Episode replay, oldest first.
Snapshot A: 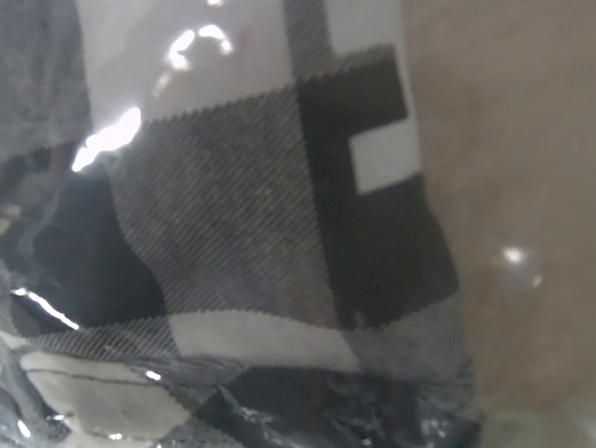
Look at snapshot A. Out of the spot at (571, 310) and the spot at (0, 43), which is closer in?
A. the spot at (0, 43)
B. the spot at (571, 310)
A

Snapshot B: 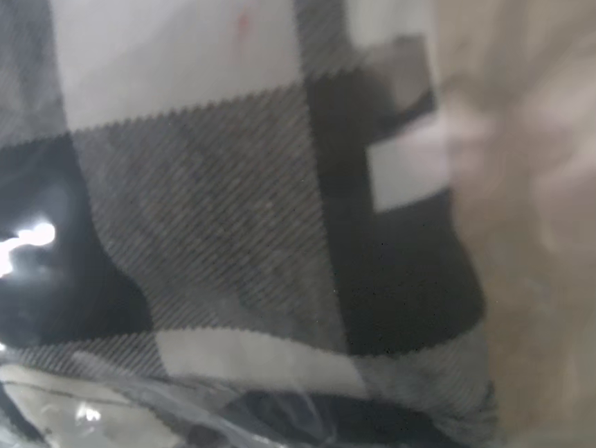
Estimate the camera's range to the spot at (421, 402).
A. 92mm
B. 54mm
A

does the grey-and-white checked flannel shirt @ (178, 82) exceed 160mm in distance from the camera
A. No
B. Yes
A

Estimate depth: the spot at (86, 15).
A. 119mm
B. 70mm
B

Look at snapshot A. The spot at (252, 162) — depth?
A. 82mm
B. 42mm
A

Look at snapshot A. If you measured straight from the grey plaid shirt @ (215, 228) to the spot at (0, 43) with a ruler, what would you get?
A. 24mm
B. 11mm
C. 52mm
C

